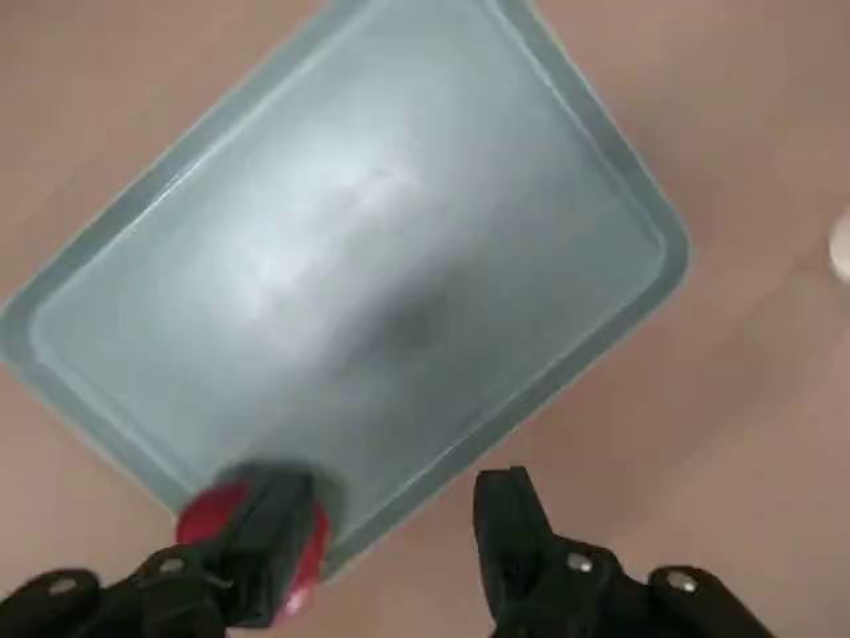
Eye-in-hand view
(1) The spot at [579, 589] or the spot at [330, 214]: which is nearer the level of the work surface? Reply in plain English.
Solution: Of the spot at [579, 589] and the spot at [330, 214], the spot at [330, 214] is lower.
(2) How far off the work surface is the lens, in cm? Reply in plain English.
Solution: The camera is 31.0 centimetres above the work surface.
